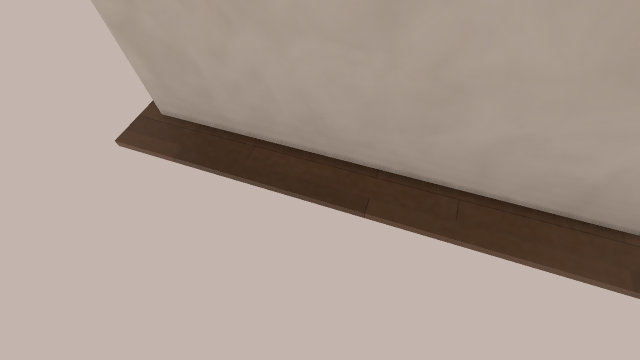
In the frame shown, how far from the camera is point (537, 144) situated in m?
1.300

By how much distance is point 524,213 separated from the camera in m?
1.599

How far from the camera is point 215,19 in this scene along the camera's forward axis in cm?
136.6

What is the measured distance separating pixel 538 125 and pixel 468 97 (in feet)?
0.952

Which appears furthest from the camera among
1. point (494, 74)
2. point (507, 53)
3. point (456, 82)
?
point (456, 82)

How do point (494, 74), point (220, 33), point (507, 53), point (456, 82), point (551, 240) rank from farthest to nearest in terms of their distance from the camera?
point (551, 240)
point (220, 33)
point (456, 82)
point (494, 74)
point (507, 53)

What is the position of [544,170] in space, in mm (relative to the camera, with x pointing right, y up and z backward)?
(990, 42, -1393)

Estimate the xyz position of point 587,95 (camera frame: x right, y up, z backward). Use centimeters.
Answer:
(91.1, 28.8, -107.5)

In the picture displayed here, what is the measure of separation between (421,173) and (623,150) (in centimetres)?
78.8

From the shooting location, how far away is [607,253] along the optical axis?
146.4 centimetres

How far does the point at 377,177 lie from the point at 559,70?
931 millimetres

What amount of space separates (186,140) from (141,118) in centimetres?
42.0

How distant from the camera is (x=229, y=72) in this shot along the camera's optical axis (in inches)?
62.85

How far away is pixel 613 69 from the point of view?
0.986 m

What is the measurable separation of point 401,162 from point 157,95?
1.552 m

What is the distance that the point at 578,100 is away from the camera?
1099mm

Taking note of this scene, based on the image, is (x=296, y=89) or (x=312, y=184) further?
(x=312, y=184)

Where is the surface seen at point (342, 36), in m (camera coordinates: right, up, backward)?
(0.087, 0.554, -1.220)

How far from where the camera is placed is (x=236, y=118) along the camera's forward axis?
6.197 ft

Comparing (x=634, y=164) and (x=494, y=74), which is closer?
(x=494, y=74)

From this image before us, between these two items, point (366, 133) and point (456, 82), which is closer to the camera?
point (456, 82)

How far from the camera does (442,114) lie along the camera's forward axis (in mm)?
1346

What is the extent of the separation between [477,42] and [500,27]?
0.253 ft
